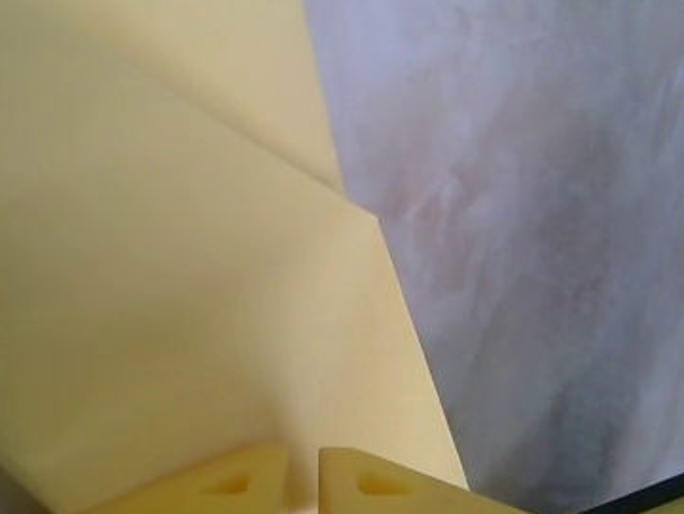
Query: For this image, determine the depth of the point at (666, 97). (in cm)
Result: 20.9 cm
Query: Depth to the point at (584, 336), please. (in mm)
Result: 185 mm
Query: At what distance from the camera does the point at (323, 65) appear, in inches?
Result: 3.8 in
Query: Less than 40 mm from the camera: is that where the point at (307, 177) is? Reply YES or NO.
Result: NO
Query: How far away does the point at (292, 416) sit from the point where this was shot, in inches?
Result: 3.9 in
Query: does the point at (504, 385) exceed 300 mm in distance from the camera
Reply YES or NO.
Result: NO
